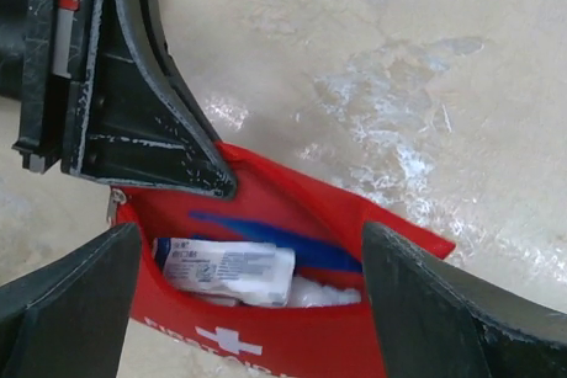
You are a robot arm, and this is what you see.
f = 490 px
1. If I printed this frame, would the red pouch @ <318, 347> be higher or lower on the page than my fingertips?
Lower.
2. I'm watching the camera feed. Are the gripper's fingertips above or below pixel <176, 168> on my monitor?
Below.
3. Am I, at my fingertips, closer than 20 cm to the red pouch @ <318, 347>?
Yes.
